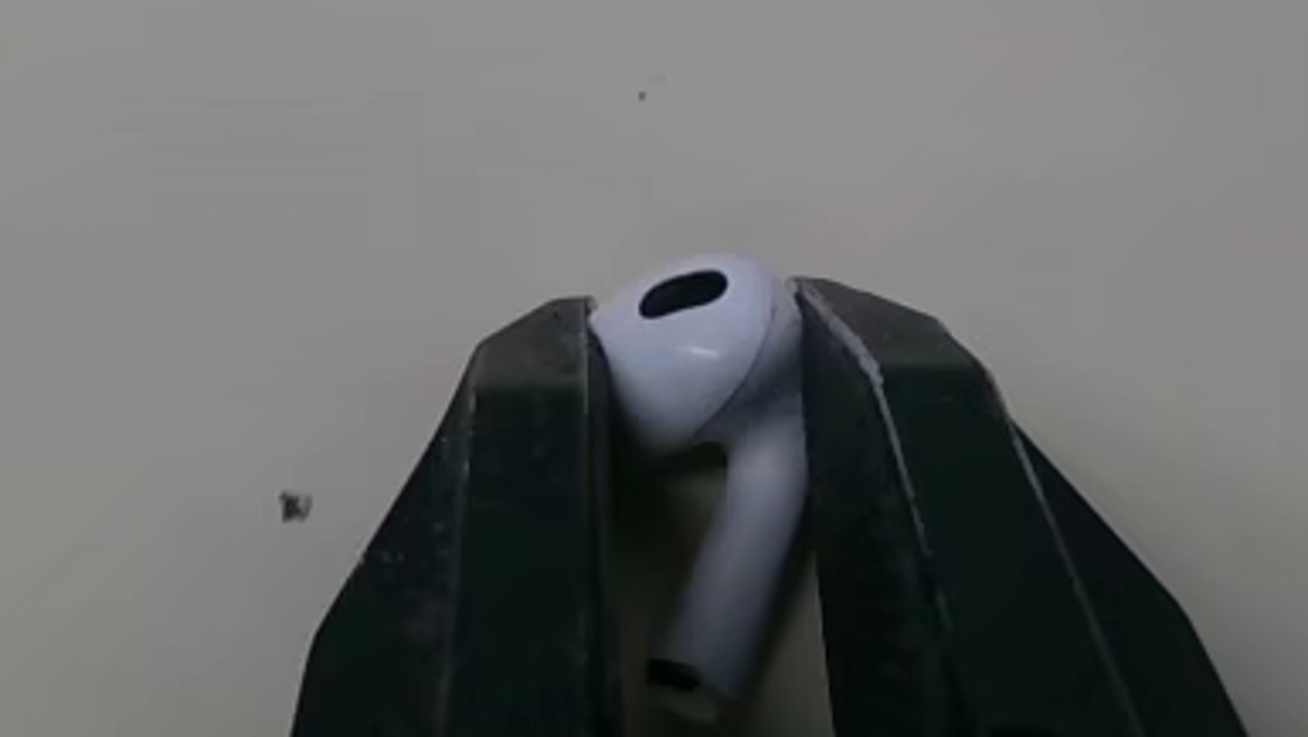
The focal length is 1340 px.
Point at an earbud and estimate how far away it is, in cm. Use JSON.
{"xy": [701, 341], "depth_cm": 9.1}
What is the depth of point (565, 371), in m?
0.078
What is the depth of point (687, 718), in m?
0.089
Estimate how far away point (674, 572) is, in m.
0.092
